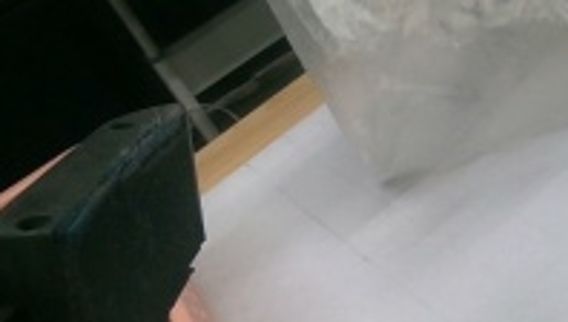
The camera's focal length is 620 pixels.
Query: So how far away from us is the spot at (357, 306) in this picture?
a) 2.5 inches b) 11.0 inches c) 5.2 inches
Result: b)
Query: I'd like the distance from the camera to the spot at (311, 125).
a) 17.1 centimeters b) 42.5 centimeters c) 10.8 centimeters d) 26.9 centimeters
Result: b)
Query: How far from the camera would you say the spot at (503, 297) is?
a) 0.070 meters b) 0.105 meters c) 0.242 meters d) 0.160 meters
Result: c)
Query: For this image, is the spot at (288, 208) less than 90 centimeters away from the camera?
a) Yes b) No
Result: a)
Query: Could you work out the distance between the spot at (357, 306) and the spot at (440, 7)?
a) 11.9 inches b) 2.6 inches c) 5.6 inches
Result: c)
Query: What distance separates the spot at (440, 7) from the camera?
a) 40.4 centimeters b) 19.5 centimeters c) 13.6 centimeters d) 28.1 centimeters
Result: d)
